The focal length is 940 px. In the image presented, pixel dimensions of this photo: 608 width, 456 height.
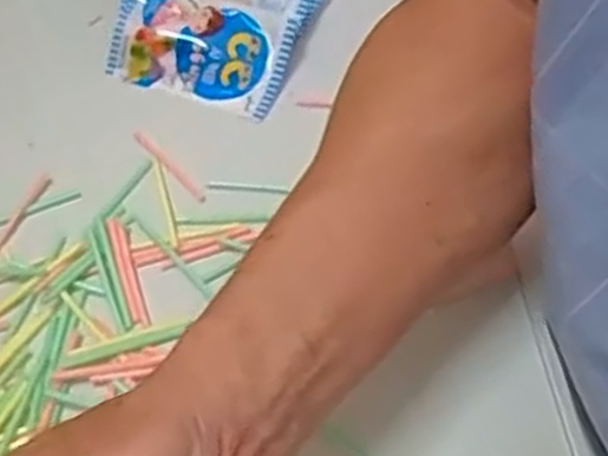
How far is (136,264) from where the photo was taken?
47.5cm

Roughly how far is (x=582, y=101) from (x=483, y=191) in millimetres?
58

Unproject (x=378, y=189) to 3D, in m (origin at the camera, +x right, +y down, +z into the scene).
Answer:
(0.027, -0.014, 0.347)

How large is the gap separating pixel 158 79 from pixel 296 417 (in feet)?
0.949

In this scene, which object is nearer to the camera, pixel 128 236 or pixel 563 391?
pixel 563 391

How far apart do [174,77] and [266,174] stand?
9.2 cm

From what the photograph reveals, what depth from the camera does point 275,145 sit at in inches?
20.41

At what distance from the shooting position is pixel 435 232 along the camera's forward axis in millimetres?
354

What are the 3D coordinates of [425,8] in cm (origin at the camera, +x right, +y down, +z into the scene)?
(5.0, -9.1, 38.9)

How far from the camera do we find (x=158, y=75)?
55.0cm

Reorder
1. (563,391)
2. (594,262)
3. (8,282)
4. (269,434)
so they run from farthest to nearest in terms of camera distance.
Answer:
(8,282), (563,391), (594,262), (269,434)

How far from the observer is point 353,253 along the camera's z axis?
33.9cm

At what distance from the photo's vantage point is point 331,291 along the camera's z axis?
332 mm

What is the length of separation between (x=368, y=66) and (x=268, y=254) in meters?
0.097

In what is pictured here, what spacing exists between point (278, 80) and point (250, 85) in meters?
0.016

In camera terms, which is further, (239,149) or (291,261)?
(239,149)

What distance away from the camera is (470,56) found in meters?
0.364

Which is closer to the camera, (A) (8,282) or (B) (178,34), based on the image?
(A) (8,282)

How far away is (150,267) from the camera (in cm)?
47.4

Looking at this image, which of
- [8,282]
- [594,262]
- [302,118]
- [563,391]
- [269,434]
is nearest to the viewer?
[269,434]

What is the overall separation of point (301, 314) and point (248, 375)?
30 mm

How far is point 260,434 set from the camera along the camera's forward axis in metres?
0.306

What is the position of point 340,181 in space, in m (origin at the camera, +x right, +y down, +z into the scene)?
(0.013, -0.017, 0.347)
